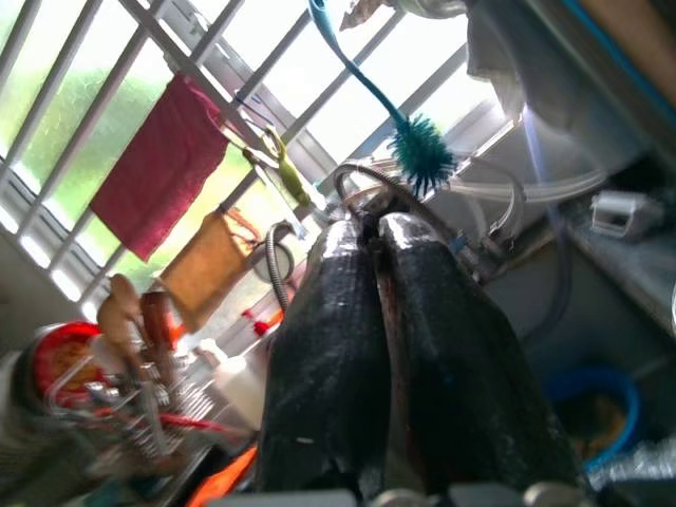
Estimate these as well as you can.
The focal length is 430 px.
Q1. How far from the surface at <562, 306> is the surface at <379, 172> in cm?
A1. 29.0 centimeters

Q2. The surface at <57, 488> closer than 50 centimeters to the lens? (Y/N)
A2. N

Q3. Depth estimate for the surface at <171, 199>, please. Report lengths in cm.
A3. 78.4 centimeters

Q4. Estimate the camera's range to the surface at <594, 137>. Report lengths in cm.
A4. 40.8 centimeters

